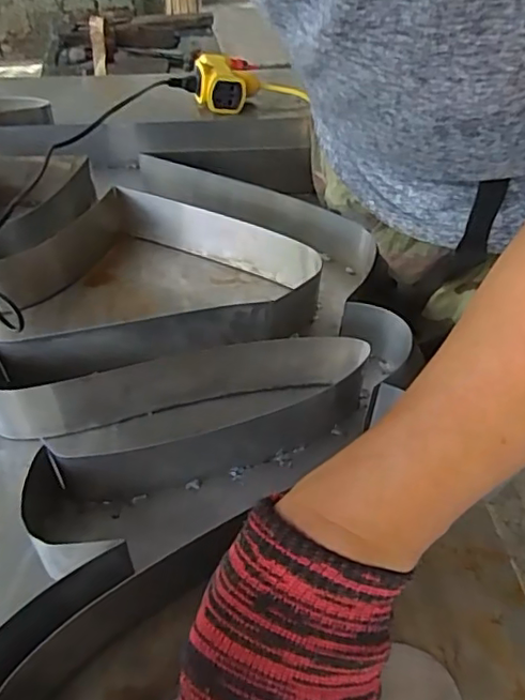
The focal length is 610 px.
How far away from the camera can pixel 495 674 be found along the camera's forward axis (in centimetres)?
31.6

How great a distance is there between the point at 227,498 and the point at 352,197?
286 millimetres

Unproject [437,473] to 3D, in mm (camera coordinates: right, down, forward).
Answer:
(73, 52, 250)

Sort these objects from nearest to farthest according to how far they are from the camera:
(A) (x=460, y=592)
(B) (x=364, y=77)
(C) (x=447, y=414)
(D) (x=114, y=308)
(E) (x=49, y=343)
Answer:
1. (C) (x=447, y=414)
2. (B) (x=364, y=77)
3. (A) (x=460, y=592)
4. (E) (x=49, y=343)
5. (D) (x=114, y=308)

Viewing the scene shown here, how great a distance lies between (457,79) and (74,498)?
0.320 m

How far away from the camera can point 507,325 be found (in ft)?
0.840

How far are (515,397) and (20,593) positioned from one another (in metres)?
0.291

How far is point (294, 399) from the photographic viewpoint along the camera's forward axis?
46.0cm

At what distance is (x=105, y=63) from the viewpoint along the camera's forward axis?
49.01 inches

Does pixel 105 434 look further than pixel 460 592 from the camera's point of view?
Yes

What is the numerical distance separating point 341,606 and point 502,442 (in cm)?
9.7

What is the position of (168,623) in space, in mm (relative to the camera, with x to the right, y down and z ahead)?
(-53, 154, 331)

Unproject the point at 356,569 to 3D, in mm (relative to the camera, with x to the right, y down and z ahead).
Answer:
(40, 94, 252)

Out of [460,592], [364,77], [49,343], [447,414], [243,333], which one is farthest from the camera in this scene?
[243,333]

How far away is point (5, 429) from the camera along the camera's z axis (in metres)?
0.433

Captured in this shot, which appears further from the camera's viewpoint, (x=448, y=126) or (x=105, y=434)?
(x=105, y=434)

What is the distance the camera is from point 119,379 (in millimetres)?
422

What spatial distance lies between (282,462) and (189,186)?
0.317 m

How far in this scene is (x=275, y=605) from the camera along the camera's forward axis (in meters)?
0.252

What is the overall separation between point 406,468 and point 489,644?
0.152 meters

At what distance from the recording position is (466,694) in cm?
30.9

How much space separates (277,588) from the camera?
0.834 feet
